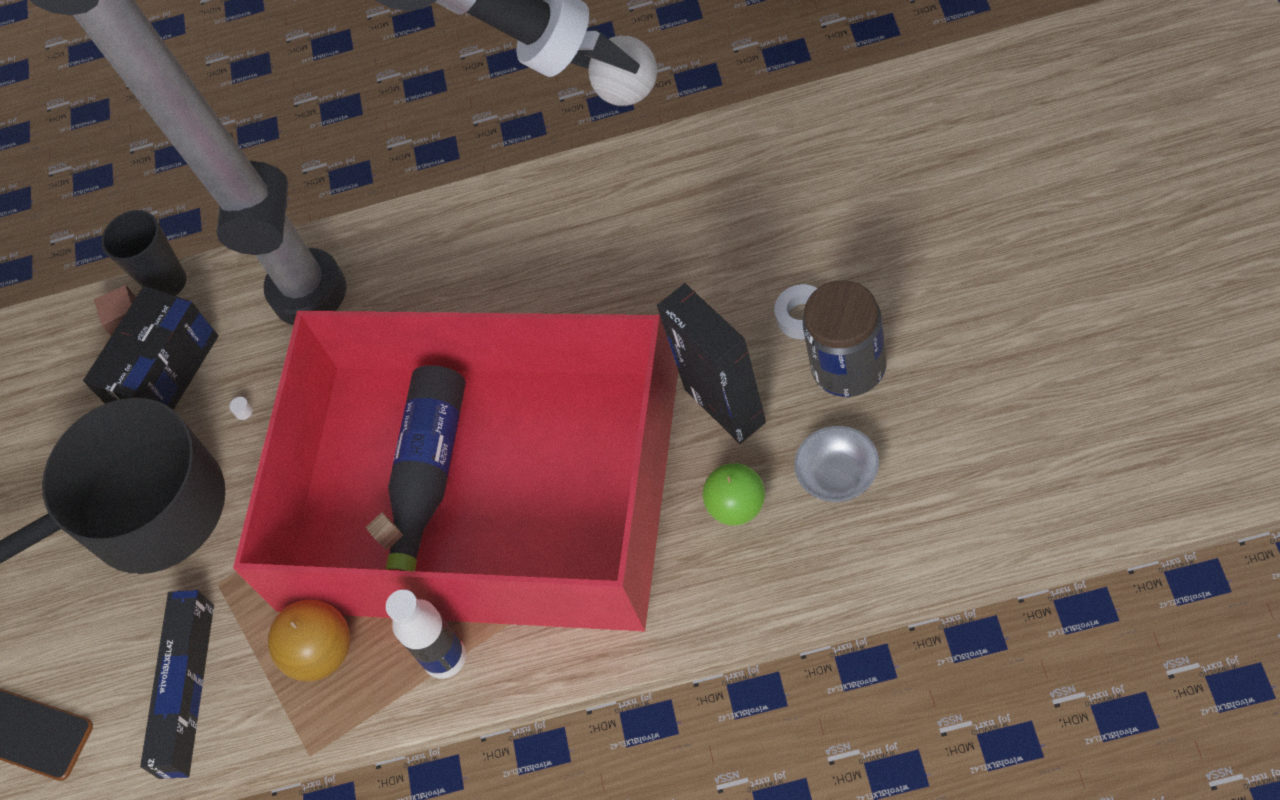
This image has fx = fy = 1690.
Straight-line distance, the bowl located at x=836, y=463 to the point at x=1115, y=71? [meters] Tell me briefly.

Straight line: 0.58 metres.

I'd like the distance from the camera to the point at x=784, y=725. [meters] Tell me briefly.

Around 2.53 metres.

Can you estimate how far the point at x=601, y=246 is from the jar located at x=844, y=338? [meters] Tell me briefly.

approx 0.37 metres

